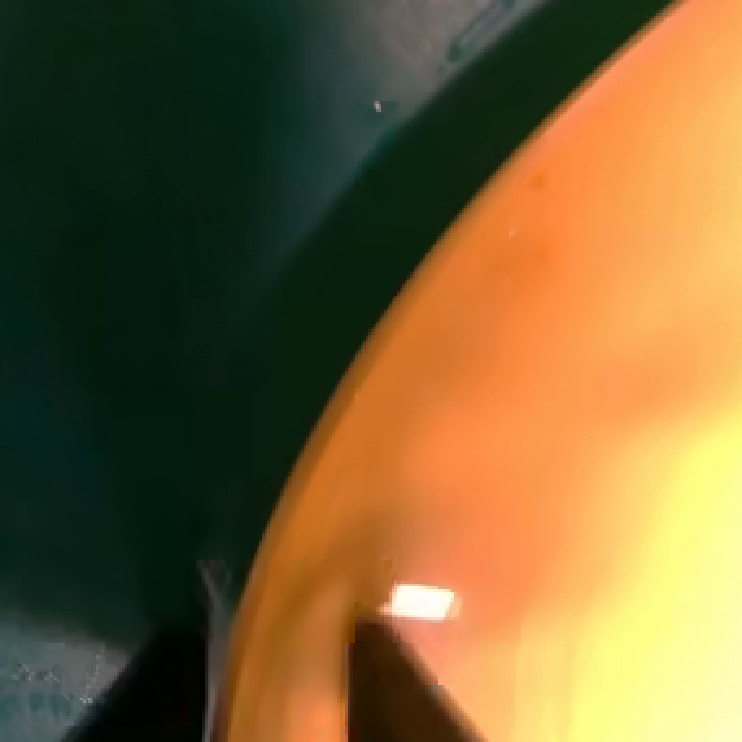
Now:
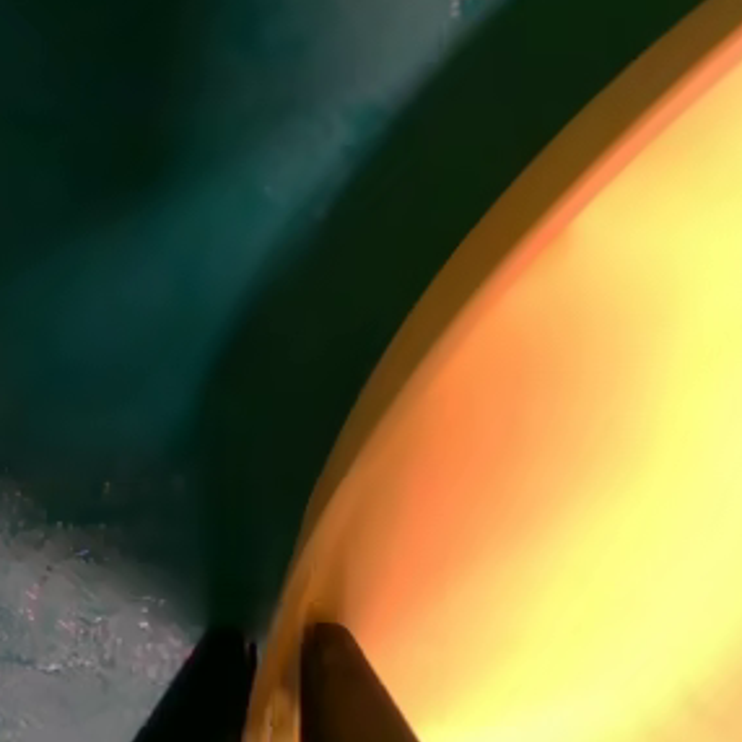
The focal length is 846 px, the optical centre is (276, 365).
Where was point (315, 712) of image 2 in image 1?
on the gripper
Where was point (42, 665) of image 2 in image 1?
out of view
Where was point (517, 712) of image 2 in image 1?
out of view
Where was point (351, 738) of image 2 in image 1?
on the gripper
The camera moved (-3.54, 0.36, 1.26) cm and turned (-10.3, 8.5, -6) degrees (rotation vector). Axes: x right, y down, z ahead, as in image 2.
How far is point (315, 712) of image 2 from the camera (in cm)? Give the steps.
Same point in image 1: it moves with the camera, so can't triangulate
Estimated depth ≈ 7.4 cm
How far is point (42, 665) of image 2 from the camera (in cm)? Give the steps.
Same point in image 1: out of view, so can't triangulate
Estimated depth ≈ 9.6 cm
